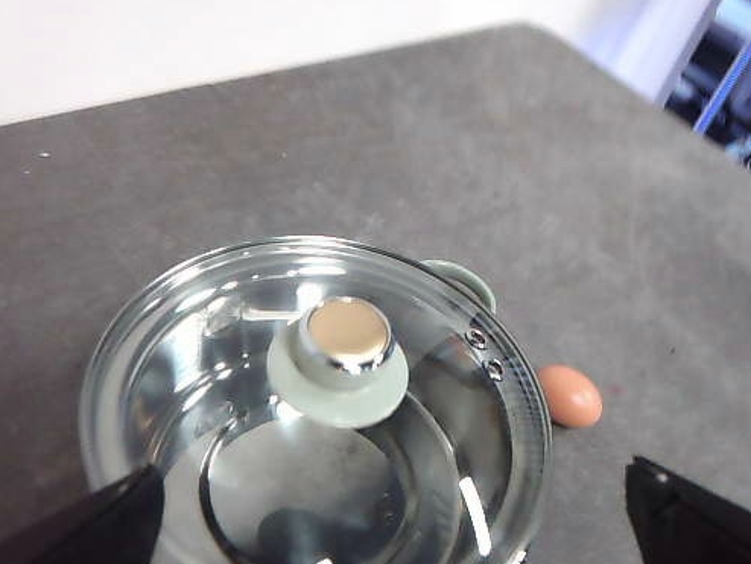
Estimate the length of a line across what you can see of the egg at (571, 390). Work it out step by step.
Actual size ≈ 5.0 cm
Edges: (562, 365), (583, 425)
Size in pixels = sqrt((583 - 562)^2 + (425 - 365)^2) = 64 px
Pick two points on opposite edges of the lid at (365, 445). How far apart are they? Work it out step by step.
Actual size ≈ 23.6 cm
Edges: (82, 396), (542, 476)
Size in pixels = sqrt((542 - 82)^2 + (476 - 396)^2) = 467 px
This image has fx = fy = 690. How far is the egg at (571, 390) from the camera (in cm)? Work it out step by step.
Distance from the camera = focal length * actual size / size in pixels = 690 * 5.0 / 64 = 53.9 cm
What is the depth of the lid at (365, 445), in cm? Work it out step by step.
Distance from the camera = focal length * actual size / size in pixels = 690 * 23.6 / 467 = 34.9 cm
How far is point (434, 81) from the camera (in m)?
0.870
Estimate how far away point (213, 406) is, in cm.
43.6
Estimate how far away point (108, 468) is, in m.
0.314
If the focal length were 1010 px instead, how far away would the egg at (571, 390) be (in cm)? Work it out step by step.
Distance from the camera = focal length * actual size / size in pixels = 1010 * 5.0 / 64 = 78.9 cm
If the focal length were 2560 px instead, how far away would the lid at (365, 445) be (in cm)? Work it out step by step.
Distance from the camera = focal length * actual size / size in pixels = 2560 * 23.6 / 467 = 129.4 cm
